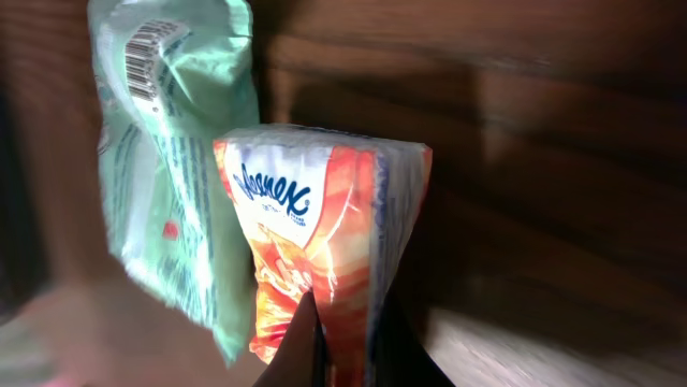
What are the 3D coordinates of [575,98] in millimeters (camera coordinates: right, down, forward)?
(43, -17, 63)

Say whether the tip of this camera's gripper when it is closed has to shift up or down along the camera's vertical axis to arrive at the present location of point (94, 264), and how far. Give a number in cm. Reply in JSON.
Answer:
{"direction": "down", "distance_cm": 2.3}

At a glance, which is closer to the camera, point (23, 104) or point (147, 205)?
point (147, 205)

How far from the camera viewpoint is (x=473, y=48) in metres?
0.07

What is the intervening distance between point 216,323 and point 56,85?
0.22m

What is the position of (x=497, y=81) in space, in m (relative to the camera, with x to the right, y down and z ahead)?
(0.032, -0.022, 0.070)

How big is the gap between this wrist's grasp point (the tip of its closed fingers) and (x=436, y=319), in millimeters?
26

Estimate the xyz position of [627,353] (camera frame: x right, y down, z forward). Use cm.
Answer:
(5.7, 3.2, 6.8)

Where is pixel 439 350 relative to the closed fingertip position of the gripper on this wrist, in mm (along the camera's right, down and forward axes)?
(27, 9, 0)

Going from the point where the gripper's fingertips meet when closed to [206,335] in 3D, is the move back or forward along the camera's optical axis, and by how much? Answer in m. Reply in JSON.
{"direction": "forward", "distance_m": 0.088}

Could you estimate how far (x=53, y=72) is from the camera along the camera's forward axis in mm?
224

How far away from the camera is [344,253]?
0.231ft

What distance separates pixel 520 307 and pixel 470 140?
40mm

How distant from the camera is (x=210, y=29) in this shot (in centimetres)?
9.8

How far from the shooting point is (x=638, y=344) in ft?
0.22

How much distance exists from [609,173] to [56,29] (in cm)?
27.3

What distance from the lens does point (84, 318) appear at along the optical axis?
0.35 meters

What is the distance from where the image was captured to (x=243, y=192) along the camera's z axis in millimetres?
85

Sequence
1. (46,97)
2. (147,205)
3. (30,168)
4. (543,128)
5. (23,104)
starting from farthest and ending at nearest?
(30,168)
(23,104)
(46,97)
(147,205)
(543,128)

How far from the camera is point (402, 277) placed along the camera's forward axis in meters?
0.10

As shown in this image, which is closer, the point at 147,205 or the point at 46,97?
the point at 147,205

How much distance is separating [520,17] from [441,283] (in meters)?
0.06

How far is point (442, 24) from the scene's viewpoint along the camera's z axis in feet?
0.24

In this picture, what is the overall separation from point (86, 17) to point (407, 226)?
0.652 feet

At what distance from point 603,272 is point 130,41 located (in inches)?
5.09

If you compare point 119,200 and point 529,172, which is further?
point 119,200

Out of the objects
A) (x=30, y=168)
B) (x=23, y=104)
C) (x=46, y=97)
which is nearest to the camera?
(x=46, y=97)
